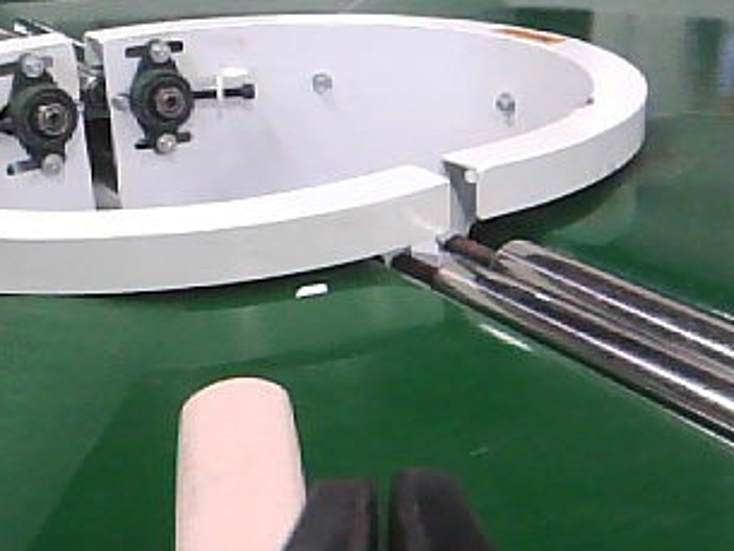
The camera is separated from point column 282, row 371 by 0.544 metres.
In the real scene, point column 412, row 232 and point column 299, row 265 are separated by 0.070 metres, point to point.
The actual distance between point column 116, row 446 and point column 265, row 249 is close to 0.167 metres.
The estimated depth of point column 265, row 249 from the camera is 0.622 metres.
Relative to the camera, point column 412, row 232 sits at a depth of 0.660 metres.
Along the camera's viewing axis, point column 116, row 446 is 0.486 metres out.
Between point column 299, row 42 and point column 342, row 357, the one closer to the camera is point column 342, row 357.
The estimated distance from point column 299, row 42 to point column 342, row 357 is 0.646 metres.
